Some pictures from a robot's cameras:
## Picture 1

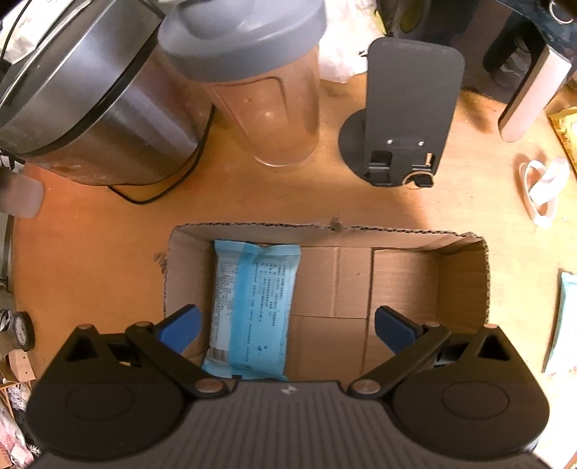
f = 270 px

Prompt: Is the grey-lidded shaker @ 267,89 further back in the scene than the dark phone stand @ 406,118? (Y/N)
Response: N

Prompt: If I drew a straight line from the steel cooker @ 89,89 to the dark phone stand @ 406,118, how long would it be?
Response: 204 mm

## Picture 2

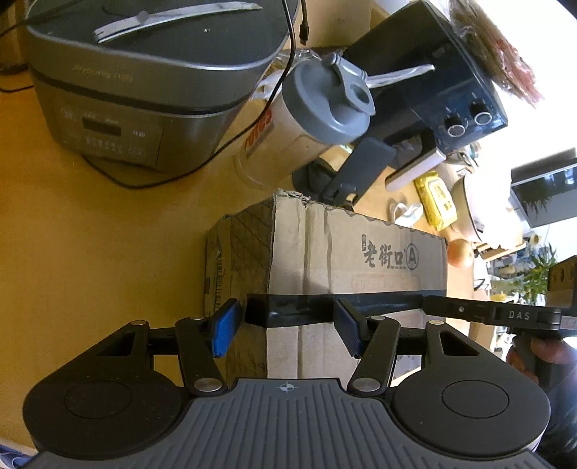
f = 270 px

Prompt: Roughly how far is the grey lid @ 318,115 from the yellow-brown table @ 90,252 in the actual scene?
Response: 266 mm

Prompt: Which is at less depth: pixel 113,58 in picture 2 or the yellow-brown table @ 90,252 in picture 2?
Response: pixel 113,58 in picture 2

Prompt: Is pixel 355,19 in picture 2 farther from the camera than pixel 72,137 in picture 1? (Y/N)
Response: Y

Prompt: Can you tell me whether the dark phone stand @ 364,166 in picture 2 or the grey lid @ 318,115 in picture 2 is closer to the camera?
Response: the grey lid

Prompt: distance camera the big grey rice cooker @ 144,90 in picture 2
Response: 134 mm

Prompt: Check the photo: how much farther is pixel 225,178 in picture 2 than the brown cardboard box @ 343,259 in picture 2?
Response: 179 mm

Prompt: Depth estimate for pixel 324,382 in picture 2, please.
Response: 61 mm

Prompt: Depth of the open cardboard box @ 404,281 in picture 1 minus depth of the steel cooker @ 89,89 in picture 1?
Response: 116 mm

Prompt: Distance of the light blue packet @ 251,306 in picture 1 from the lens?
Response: 213 mm

